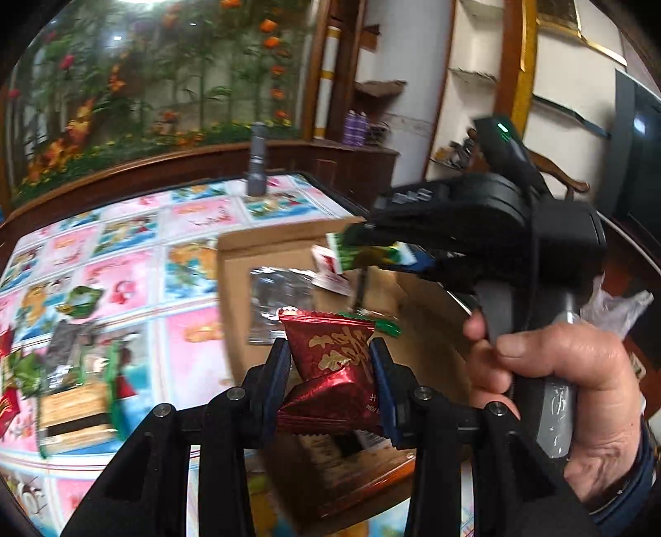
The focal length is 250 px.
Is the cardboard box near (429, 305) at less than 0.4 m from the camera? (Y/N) Y.
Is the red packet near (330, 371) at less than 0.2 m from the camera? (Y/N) Y.
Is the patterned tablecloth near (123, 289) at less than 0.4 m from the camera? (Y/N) Y.
